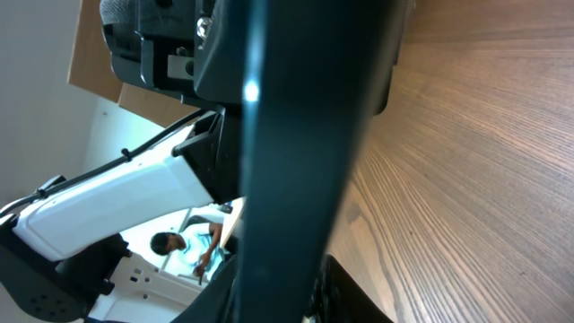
- So how far away from us is the point at column 246, row 302 in this picture?
- 2.4 inches
- Is the point at column 146, row 80 located more distant from the camera compared to the point at column 510, row 277?
- no
- Range to the point at column 54, row 274?
- 11.0 inches
- What is the depth value of the point at column 129, row 97?
- 32.5 inches
